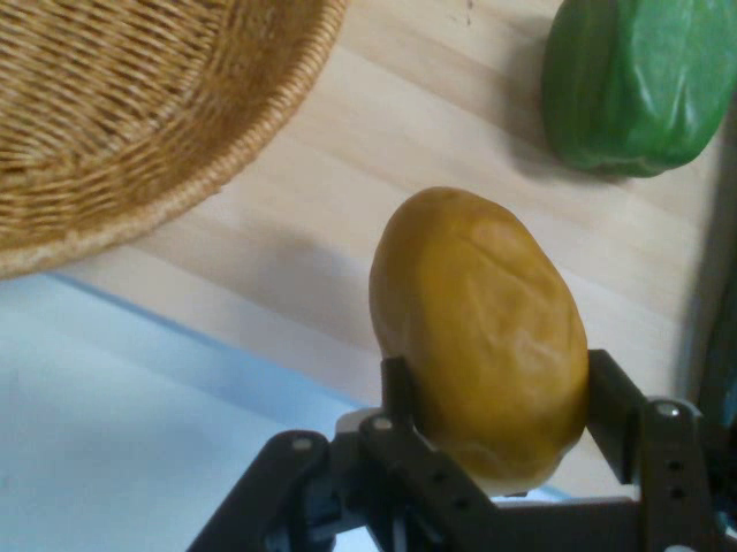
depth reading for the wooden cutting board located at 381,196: 12.6 inches
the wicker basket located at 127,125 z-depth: 11.2 inches
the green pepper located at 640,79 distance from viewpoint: 10.9 inches
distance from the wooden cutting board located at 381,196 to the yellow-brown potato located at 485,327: 6.7 inches
